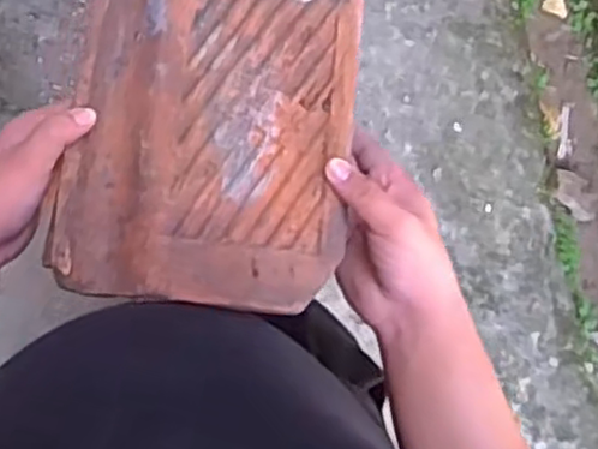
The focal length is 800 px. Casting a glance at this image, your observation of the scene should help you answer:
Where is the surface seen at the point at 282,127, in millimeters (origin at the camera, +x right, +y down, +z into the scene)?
(-12, -70, 581)

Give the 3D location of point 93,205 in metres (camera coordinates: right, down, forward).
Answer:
(-0.147, -0.013, 0.564)

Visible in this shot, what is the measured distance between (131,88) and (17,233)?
0.437 feet

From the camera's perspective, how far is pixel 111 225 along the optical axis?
0.568 metres

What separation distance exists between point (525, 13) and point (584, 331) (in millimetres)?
729

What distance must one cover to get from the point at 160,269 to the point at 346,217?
0.466ft

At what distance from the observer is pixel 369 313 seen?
60.0 cm

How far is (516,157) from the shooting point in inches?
71.45

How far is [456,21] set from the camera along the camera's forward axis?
1811 mm

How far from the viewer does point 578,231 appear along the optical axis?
187.0 cm

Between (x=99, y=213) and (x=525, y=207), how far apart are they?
1384 millimetres

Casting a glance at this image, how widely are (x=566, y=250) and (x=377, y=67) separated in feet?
1.839

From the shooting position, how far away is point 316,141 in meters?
0.584

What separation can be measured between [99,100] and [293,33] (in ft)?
0.504

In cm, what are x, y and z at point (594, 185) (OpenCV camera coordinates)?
(66.2, -9.5, 189.4)

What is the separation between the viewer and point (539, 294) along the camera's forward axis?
1.761 m

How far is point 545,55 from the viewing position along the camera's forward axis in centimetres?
196.8

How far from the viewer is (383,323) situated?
1.947 ft
